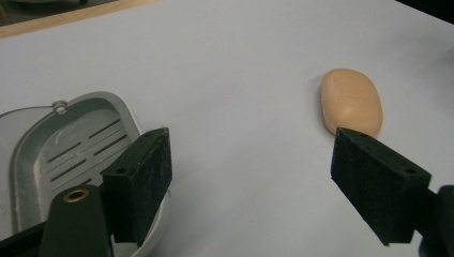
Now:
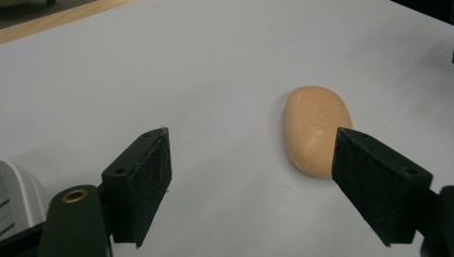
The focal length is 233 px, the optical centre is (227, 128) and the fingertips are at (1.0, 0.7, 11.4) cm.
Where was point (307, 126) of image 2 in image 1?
[342, 96]
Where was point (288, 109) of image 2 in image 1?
[324, 85]
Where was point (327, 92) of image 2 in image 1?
[357, 74]
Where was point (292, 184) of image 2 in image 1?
[327, 144]
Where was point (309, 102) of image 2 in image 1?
[343, 79]
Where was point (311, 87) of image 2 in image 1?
[343, 69]
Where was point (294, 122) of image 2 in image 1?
[331, 94]
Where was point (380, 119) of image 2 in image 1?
[403, 102]
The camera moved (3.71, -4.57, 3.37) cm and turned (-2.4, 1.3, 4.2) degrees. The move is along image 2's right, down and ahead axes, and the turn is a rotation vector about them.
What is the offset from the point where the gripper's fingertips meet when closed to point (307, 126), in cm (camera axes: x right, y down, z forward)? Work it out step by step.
Match in image 1: (342, 96)
Lens distortion: small
Corrected for the turn = (342, 96) rotated by (2.4, -1.3, -4.2) degrees = (333, 78)
Parallax in y = 78 - 126 = -48 px
Pixels from centre = 78 - 128 = -50 px
Depth = (focal length * move down - pixels from centre * move ahead) / parallax = (233 * (-4.57) - (-50) * 3.37) / (-48) = (-1064.81 - (-168.5)) / (-48) = -896.31 / (-48) = 18.7 cm
Right of the camera = (x - centre x) * depth / focal length = (307 - 227) * 18.7 / 233 = 6.4 cm
Down from the camera = (y - centre y) * depth / focal length = (126 - 128) * 18.7 / 233 = -0.2 cm
From the fingertips = (right, down, depth) - fingertips = (6.4, -0.2, 18.7) - (1.0, 0.7, 11.4) = (5.4, -0.9, 7.3) cm
Would closing now pinch that exact spot? no
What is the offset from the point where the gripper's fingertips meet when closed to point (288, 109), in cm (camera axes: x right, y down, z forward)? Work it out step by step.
Match in image 1: (324, 85)
Lens distortion: small
Corrected for the turn = (324, 85) rotated by (2.4, -1.3, -4.2) degrees = (315, 68)
Parallax in y = 68 - 109 = -41 px
Pixels from centre = 68 - 128 = -60 px
Depth = (focal length * move down - pixels from centre * move ahead) / parallax = (233 * (-4.57) - (-60) * 3.37) / (-41) = (-1064.81 - (-202.2)) / (-41) = -862.61 / (-41) = 21.0 cm
Right of the camera = (x - centre x) * depth / focal length = (288 - 227) * 21.0 / 233 = 5.5 cm
Down from the camera = (y - centre y) * depth / focal length = (109 - 128) * 21.0 / 233 = -1.7 cm
From the fingertips = (right, down, depth) - fingertips = (5.5, -1.7, 21.0) - (1.0, 0.7, 11.4) = (4.5, -2.4, 9.6) cm
Would closing now pinch that exact spot? no
